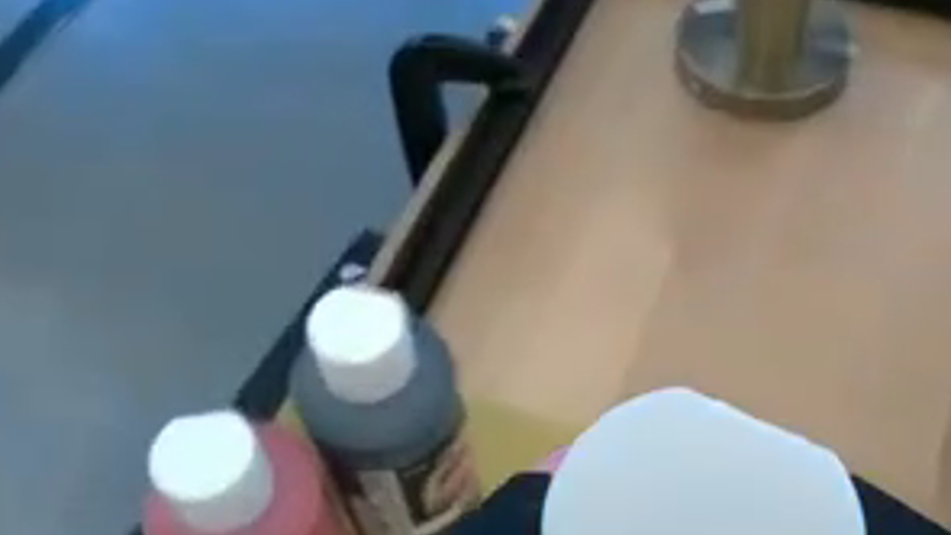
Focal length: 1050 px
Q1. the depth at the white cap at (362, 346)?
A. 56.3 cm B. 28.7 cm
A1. B. 28.7 cm

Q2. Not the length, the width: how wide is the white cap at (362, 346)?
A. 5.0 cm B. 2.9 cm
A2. B. 2.9 cm

